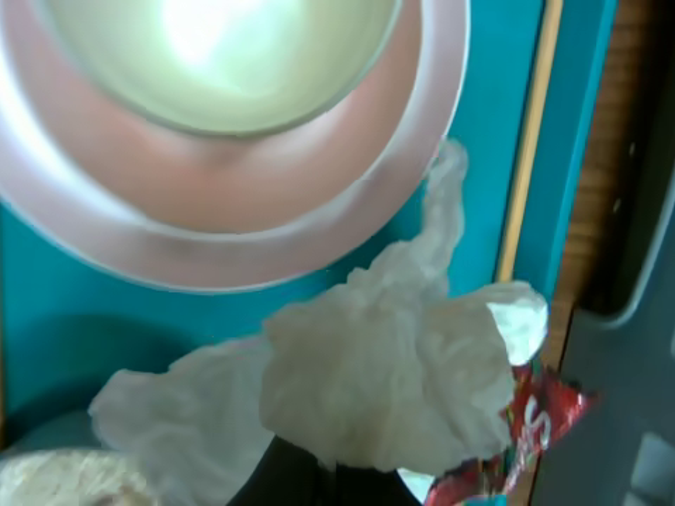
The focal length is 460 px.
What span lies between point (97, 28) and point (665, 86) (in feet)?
0.750

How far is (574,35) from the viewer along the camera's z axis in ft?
0.619

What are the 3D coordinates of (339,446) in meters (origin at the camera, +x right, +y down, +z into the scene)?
(0.000, 0.029, 0.067)

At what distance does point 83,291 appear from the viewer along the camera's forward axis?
19.3 centimetres

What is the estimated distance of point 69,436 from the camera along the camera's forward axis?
186 mm

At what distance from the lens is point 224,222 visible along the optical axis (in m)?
0.183

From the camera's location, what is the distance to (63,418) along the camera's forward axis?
204 millimetres

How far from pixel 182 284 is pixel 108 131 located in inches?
2.55

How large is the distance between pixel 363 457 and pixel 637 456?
191 millimetres

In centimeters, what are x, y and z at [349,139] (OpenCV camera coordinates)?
(0.5, -4.5, 18.1)

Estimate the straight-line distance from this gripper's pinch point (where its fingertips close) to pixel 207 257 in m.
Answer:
0.106

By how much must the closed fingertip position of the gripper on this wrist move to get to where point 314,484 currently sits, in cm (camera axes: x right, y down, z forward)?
(0.0, -0.2, -3.3)

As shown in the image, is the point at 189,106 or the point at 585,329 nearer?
the point at 189,106

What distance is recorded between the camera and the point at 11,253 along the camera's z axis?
18.4 cm

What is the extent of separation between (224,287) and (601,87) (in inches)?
7.27

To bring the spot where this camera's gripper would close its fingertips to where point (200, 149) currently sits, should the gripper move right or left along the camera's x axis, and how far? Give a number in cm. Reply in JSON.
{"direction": "left", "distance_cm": 5.0}

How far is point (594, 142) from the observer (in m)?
0.210

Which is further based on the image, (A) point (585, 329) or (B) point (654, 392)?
(A) point (585, 329)

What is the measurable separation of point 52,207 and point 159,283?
0.048 meters

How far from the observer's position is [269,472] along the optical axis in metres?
0.062

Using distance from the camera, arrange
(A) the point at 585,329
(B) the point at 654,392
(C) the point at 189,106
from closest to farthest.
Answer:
(C) the point at 189,106, (B) the point at 654,392, (A) the point at 585,329

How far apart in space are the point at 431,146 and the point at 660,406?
14.2 cm

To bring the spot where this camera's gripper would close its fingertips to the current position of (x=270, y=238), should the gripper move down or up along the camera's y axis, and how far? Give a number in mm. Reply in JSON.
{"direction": "up", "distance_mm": 40}

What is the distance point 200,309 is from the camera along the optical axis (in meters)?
0.203

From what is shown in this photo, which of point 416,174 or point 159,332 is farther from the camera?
point 159,332

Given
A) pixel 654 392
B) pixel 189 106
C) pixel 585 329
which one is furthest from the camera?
pixel 585 329

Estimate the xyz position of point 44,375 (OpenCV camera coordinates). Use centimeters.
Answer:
(-13.2, 5.5, 20.0)
